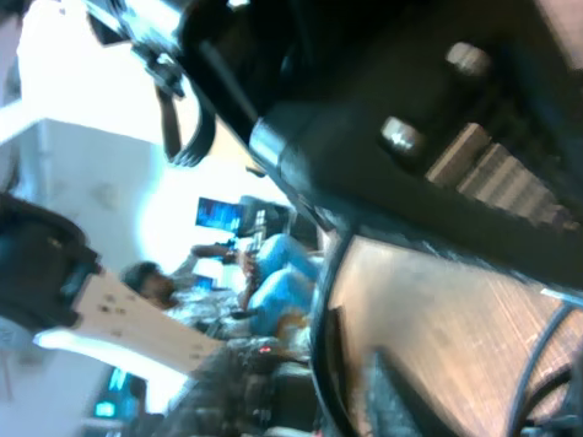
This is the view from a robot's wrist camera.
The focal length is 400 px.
**What is the distance between the camera and point <151, 336> (centimetres)? Leave out the unit.**
37.2

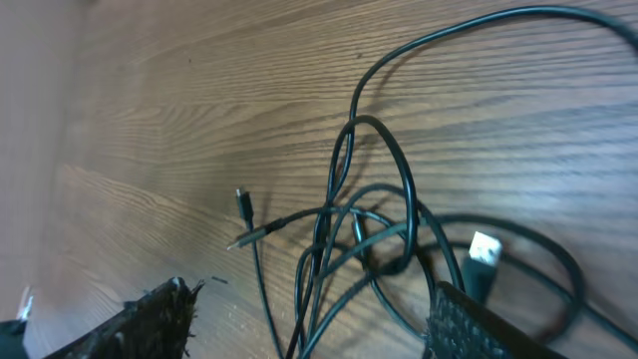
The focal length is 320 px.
**What is the distance between the camera and point <345, 275> (centimetres)? Leave out the unit.**
24.7

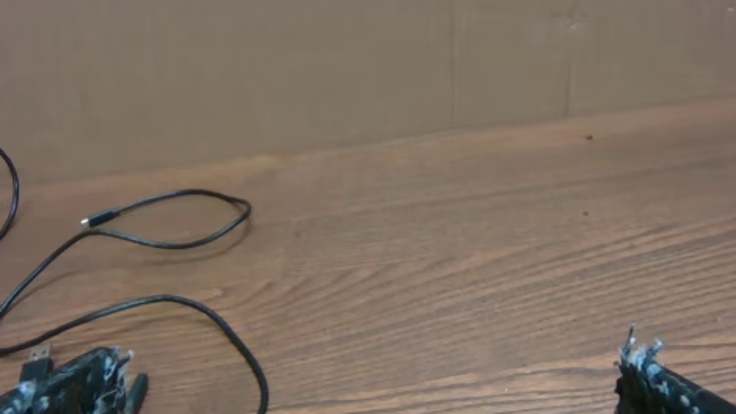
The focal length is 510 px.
**What is the distance between the camera and point <102, 394> (centimetres)? Leave out the unit.**
8.7

